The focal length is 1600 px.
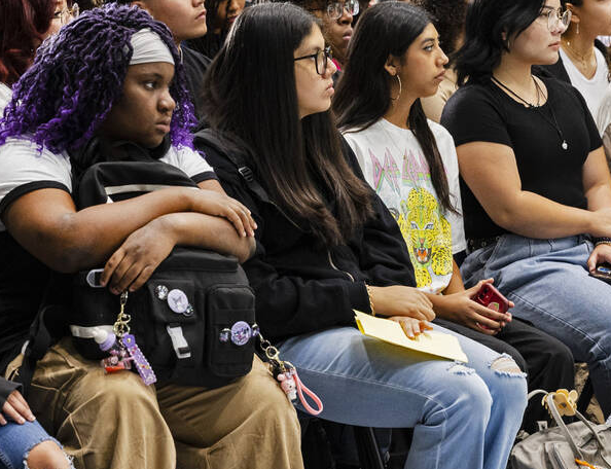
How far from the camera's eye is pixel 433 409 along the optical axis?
10.9 ft

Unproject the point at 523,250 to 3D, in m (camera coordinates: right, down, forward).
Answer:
(0.55, 0.04, 4.04)

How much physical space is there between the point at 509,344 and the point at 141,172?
3.64 ft

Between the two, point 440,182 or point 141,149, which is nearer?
point 141,149

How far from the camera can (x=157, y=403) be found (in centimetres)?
308

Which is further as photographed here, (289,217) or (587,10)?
(587,10)

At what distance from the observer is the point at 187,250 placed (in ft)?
10.0

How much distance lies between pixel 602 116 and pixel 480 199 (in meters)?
0.54

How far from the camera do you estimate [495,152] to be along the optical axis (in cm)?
397

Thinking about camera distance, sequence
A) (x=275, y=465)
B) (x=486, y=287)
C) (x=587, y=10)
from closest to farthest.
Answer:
(x=275, y=465)
(x=486, y=287)
(x=587, y=10)

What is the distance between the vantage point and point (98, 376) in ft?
9.72

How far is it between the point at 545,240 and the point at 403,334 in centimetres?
82

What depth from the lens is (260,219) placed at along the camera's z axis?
11.1 feet

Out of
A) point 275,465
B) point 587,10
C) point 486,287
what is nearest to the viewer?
point 275,465

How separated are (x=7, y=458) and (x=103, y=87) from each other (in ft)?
2.39

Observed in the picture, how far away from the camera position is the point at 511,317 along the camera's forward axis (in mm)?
3871

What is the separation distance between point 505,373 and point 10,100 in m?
1.19

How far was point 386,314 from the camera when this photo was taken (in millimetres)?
3457

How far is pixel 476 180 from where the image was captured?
3993mm

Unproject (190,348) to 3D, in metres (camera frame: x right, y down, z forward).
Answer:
(-0.21, 0.21, 3.01)

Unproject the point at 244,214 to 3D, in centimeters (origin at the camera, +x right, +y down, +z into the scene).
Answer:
(-12, -4, 315)

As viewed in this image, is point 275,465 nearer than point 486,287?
Yes

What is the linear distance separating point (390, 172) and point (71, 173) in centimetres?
95
